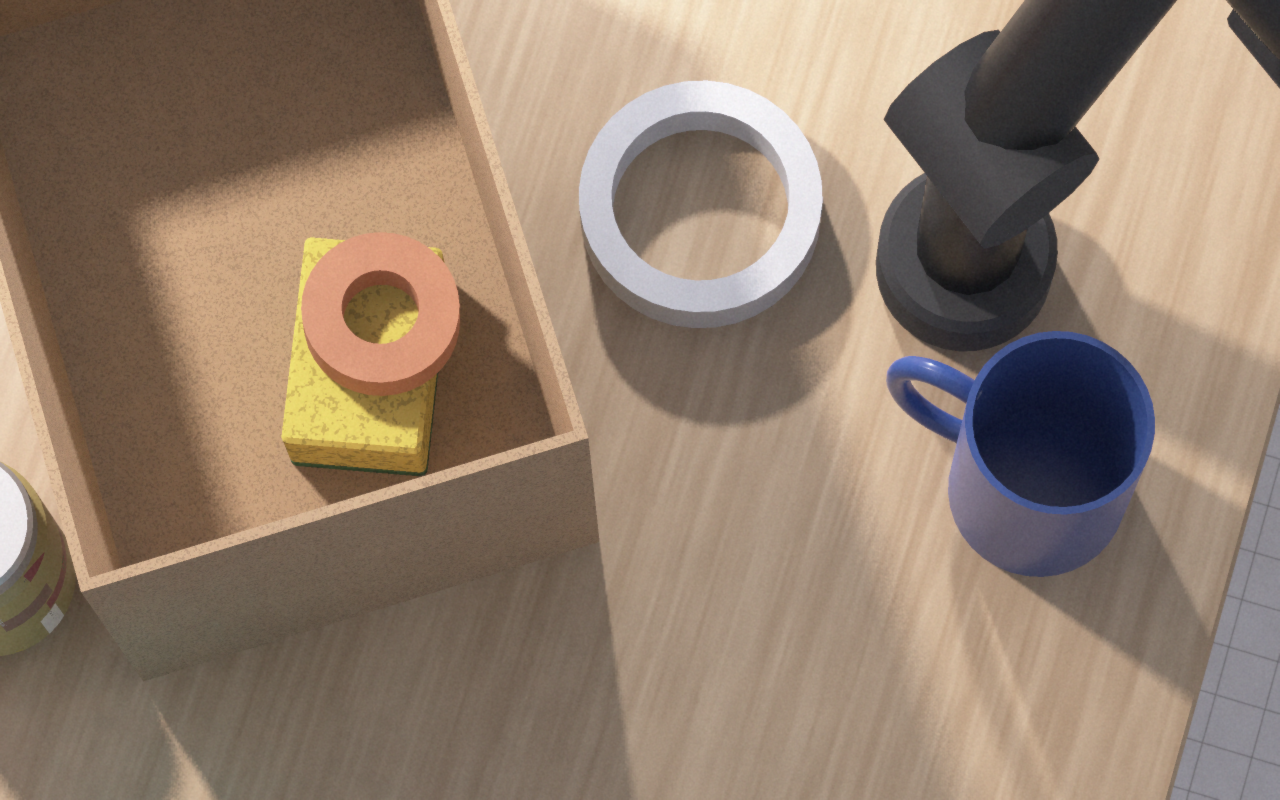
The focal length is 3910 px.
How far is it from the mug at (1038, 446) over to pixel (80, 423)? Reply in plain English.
Straight line: 41 centimetres.
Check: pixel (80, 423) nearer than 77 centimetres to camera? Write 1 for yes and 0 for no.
0
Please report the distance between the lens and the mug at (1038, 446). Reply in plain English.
165 centimetres from the camera.
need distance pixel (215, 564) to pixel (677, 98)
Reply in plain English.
roughly 32 centimetres
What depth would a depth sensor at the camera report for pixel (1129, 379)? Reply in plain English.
It's roughly 156 centimetres from the lens.
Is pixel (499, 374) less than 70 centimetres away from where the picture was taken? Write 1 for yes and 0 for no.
0
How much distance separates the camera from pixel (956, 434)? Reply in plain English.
I'd estimate 163 centimetres.
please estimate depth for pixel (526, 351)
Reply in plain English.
It's about 167 centimetres away.
